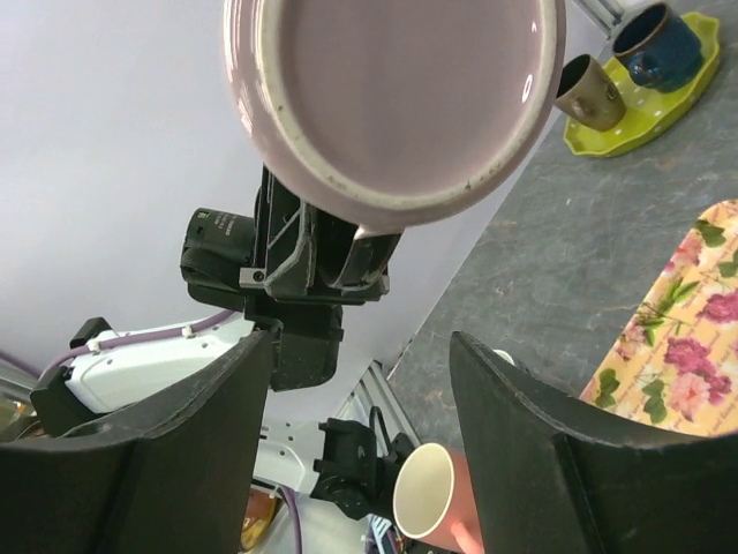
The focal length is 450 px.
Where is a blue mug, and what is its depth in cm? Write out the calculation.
Pixel: (657, 46)
Edge pixels: (631, 21), (688, 84)
Apparent size = √((688 - 631)² + (84 - 21)²) = 85 px
Actual size ≈ 9.4 cm
Depth = focal length · actual size / apparent size = 450 · 9.4 / 85 = 49.8 cm
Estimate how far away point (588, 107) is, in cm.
54.5
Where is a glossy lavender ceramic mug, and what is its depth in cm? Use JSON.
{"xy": [390, 112], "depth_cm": 10.5}
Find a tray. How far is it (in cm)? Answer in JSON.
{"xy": [654, 110], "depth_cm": 52.0}
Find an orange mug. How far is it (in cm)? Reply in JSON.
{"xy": [434, 495], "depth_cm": 43.4}
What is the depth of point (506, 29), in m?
0.104
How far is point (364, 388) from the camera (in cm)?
81.6
